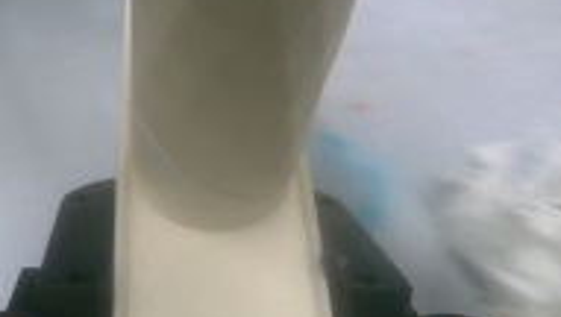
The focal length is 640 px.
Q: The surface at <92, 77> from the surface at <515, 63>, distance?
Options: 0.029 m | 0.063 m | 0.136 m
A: 0.136 m
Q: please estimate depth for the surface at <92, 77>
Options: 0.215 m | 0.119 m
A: 0.215 m
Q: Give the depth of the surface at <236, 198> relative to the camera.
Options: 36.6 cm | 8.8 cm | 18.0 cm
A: 8.8 cm
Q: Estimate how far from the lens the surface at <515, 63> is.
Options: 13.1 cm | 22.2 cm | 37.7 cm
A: 22.2 cm
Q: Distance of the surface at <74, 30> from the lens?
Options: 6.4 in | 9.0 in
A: 9.0 in
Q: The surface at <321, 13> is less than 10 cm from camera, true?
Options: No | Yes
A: Yes
